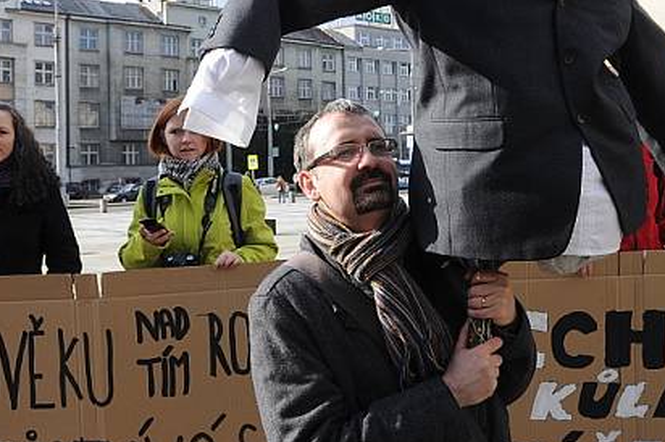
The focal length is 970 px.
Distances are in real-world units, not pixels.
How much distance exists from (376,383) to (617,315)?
2023 millimetres

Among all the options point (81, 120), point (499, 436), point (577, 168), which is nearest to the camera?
point (577, 168)

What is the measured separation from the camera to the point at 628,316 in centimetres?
362

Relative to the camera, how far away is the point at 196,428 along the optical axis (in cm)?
367

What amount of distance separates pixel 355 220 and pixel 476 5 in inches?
18.9

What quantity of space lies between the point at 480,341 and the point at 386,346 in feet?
0.60

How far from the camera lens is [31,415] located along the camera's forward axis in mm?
3713

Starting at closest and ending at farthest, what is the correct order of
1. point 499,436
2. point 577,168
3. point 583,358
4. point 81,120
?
point 577,168, point 499,436, point 583,358, point 81,120

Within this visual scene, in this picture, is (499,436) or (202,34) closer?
(499,436)

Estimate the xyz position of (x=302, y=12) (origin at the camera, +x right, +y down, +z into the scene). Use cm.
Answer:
(-5, -35, 160)

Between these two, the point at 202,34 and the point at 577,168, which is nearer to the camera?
the point at 577,168

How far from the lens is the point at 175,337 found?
12.1 ft

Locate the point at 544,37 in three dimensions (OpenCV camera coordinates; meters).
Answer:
(0.38, -0.33, 1.69)

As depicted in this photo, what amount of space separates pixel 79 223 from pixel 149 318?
29674 mm

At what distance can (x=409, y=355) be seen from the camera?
184 centimetres

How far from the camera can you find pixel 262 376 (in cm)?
189

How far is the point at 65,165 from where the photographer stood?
66.1m

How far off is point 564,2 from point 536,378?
2233mm

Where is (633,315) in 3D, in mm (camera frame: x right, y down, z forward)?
(1147, 363, 3618)

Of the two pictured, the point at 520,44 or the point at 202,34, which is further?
the point at 202,34

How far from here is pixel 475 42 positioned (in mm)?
1683

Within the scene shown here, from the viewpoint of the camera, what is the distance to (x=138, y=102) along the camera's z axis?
75.7 metres

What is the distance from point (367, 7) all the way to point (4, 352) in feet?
8.32
